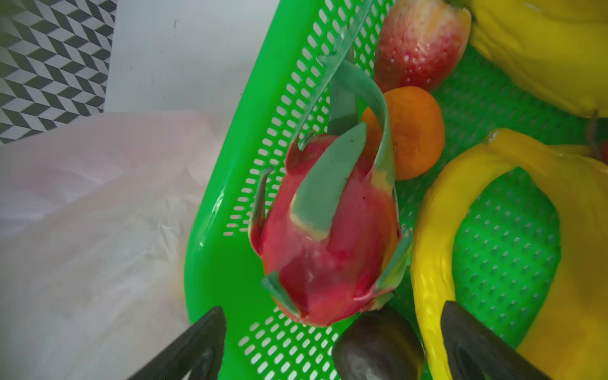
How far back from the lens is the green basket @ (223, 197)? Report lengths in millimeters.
149 millimeters
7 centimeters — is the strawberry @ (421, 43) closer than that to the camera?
No
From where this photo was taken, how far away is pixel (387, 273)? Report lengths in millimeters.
116 millimeters
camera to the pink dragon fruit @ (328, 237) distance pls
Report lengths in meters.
0.109 meters
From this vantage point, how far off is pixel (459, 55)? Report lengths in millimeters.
140 millimeters
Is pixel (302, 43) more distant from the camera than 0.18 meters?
No
